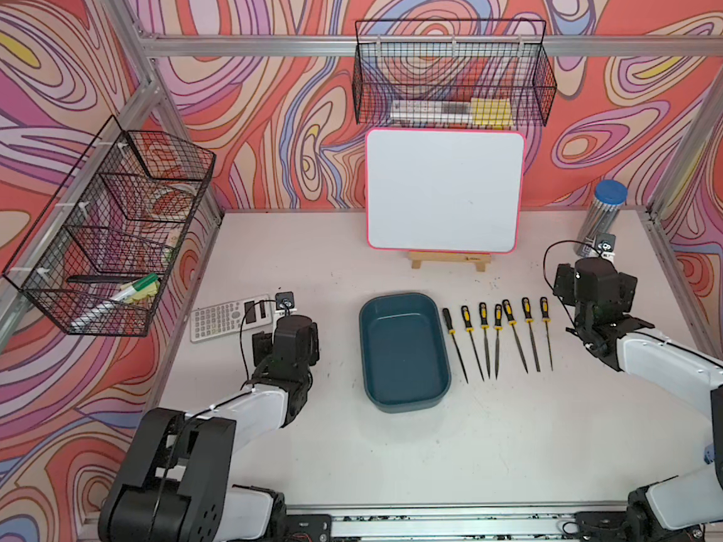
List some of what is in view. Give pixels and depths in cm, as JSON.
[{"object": "yellow box in basket", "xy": [486, 113], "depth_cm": 83.4}, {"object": "pink framed whiteboard", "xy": [428, 189], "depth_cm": 102.6}, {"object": "aluminium frame back bar", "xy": [720, 47], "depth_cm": 91.2}]
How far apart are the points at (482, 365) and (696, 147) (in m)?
0.724
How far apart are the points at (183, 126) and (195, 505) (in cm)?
87.3
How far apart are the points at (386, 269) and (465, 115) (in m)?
0.422
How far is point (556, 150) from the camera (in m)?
1.132
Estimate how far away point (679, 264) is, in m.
1.171
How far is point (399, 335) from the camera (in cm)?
98.7
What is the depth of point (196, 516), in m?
0.422
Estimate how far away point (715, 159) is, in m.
1.036
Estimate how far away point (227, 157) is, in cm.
112.8
